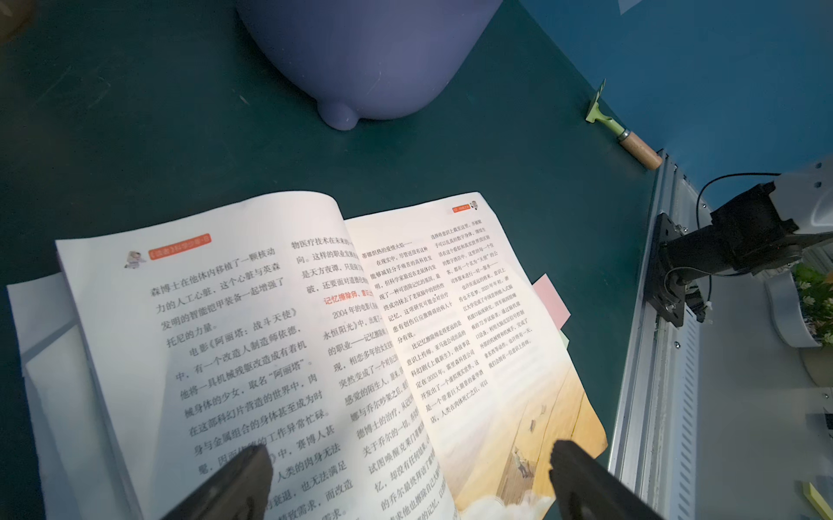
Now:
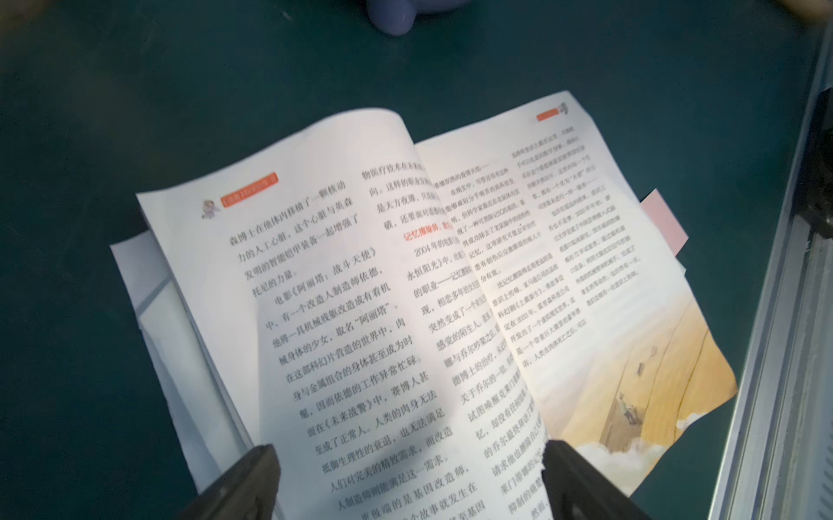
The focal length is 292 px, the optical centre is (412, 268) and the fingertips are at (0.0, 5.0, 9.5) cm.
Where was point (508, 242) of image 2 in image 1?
[423, 309]
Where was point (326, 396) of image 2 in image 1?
[230, 450]
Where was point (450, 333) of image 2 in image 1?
[359, 389]
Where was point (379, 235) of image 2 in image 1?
[301, 298]
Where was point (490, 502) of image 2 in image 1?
out of view
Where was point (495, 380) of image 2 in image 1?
[397, 434]
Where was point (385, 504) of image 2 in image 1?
out of view
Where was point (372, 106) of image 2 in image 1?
[309, 189]
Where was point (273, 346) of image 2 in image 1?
[181, 398]
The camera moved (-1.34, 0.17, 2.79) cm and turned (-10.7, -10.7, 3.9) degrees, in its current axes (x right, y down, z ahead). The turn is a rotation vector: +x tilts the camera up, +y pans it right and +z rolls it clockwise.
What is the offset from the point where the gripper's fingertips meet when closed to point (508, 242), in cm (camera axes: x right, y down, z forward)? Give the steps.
In image 1: (423, 309)
Lens distortion: small
With the camera's turn undone = (423, 309) rotated by (10.7, 10.7, -3.9) degrees = (479, 252)
Shift in x = 479 − 508 = -29 px
Pixels from centre = 479 − 412 = 67 px
Depth = (focal length × move right − pixels from centre × move ahead) ÷ shift = (292 × (-1.34) − 67 × 2.79) ÷ (-29) = (-391.28 − 186.93) ÷ (-29) = -578.21 ÷ (-29) = 19.9 cm
Right of the camera ≈ 6.5 cm
Down from the camera ≈ -1.6 cm
From the fingertips = (right, down, depth) − fingertips = (6.5, -1.6, 19.9) − (0.0, 5.0, 9.5) = (6.5, -6.6, 10.4) cm
Between the fingers? no
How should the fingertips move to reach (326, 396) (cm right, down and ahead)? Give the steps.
In image 1: (230, 450)
Lens distortion: small, but non-square pixels can throw off triangulation
Depth ≈ 13.7 cm
Right of the camera ≈ -4.0 cm
Down from the camera ≈ 5.6 cm
From the fingertips = (right, down, depth) − fingertips = (-4.0, 5.6, 13.7) − (0.0, 5.0, 9.5) = (-4.0, 0.6, 4.2) cm
Between the fingers? no
